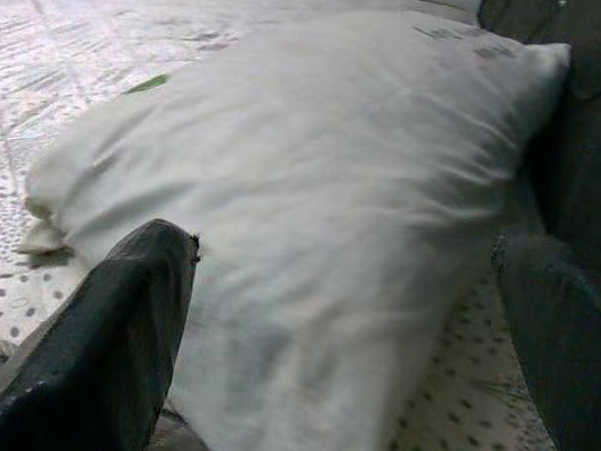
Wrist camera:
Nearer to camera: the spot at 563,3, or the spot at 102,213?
the spot at 102,213
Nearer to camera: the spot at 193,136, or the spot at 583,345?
the spot at 583,345
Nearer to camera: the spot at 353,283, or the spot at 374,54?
the spot at 353,283
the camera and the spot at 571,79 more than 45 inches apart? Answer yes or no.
no
